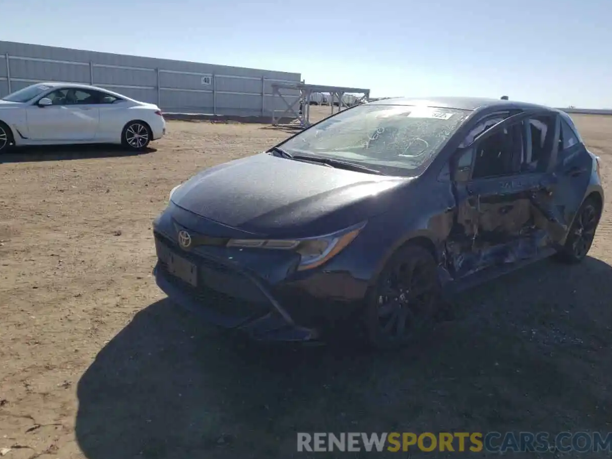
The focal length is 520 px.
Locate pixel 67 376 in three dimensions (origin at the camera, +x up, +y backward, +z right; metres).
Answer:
(-0.87, -3.09, -1.42)

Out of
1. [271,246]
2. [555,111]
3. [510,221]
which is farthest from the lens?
[555,111]

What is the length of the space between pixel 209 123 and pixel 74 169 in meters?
13.2

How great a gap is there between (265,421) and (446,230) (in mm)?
1794

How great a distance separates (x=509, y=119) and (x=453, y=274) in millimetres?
1525

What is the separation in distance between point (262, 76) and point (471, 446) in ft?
94.6

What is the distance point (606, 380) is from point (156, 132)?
10781 millimetres

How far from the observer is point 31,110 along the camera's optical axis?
10.2 meters

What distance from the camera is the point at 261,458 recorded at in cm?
253

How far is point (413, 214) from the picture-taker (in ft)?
11.1

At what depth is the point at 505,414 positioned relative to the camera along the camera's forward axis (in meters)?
2.99

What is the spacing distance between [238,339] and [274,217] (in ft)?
3.36

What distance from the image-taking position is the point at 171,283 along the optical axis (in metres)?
3.51

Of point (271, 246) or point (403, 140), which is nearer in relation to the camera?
point (271, 246)

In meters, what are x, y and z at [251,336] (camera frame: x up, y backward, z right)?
(-0.61, -2.95, -0.31)

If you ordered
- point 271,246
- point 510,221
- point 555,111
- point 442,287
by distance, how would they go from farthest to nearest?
point 555,111 → point 510,221 → point 442,287 → point 271,246

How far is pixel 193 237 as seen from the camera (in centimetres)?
319

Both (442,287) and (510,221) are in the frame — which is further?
(510,221)

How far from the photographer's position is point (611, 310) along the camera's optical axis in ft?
14.8

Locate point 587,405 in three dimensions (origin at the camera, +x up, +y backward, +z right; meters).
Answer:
(-1.06, -3.13, 1.70)

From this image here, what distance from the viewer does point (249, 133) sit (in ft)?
61.2

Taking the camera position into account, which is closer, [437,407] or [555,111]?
[437,407]

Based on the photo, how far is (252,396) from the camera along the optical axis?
3.00m
